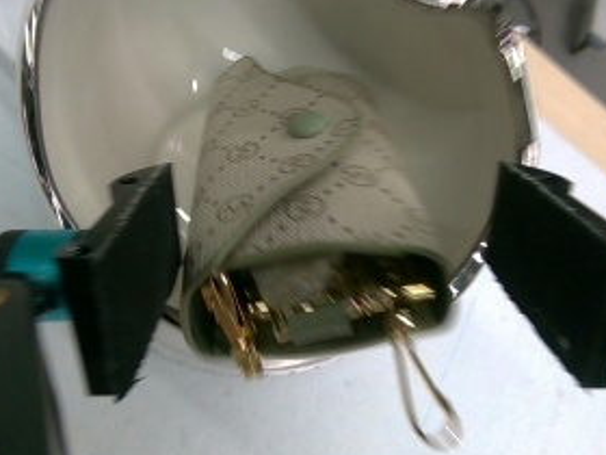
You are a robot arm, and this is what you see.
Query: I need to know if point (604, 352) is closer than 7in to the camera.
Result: yes
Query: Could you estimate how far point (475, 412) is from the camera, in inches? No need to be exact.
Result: I'd say 8in.
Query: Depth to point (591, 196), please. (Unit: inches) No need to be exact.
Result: 11in.
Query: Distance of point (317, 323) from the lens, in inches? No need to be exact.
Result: The depth is 4in.
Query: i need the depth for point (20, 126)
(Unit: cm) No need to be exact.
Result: Depth: 18cm.
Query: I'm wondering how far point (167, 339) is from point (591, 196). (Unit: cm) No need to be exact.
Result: Estimated: 25cm.
